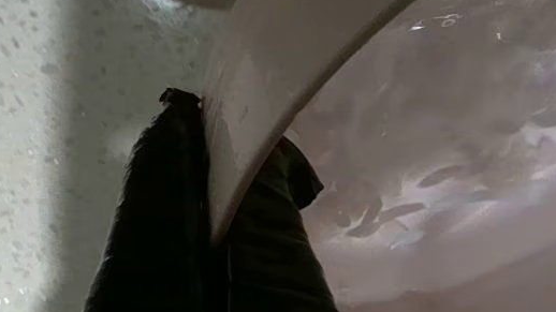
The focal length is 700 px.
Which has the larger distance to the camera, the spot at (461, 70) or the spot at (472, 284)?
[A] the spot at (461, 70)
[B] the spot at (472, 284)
B
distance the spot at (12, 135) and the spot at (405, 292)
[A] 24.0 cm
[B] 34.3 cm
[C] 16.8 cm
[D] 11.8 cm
D
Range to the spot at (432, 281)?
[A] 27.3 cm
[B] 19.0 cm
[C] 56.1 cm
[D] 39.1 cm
B
